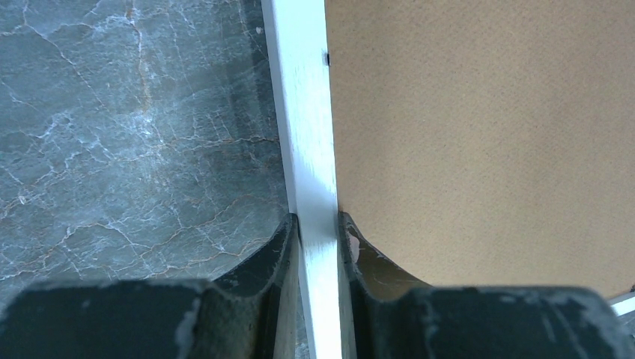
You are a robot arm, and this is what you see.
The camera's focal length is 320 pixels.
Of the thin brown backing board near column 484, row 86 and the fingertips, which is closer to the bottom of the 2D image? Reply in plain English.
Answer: The fingertips are nearer the bottom of the 2D image than the thin brown backing board near column 484, row 86.
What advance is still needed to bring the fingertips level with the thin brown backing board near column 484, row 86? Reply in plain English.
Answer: The forward offset of the thin brown backing board from the gripper's fingertips along the tool axis is 51 millimetres.
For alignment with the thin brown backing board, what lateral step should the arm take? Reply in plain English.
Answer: The left/right displacement of the thin brown backing board relative to the tool tip is 79 millimetres to the right.
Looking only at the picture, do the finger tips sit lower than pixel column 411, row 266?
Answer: No.
